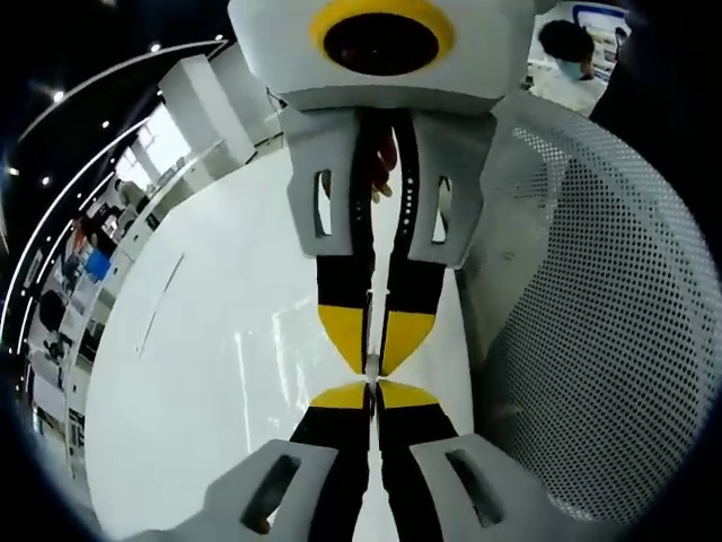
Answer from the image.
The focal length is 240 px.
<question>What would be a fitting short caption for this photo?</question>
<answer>Yellow-tipped grippers over a white table</answer>
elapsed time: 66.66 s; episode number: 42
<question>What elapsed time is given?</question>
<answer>66.66 s</answer>
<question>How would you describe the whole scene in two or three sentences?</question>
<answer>Two grippers with grey, black and yellow jaws face each other over a shiny white surface, their tips close together. A grey perforated container stands on the right, and a dark-haired person wearing a face mask is beyond it. On the left, a room with pale counters, people and ceiling lights curves away in the fisheye view.</answer>
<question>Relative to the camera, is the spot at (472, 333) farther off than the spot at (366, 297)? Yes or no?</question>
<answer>yes</answer>
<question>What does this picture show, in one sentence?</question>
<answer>A fisheye view shows two yellow-tipped grippers meeting tip to tip above a white table, with a grey mesh container on the right.</answer>
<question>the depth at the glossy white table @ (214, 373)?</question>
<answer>about 235 mm</answer>
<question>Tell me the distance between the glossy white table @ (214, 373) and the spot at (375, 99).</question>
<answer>about 317 mm</answer>
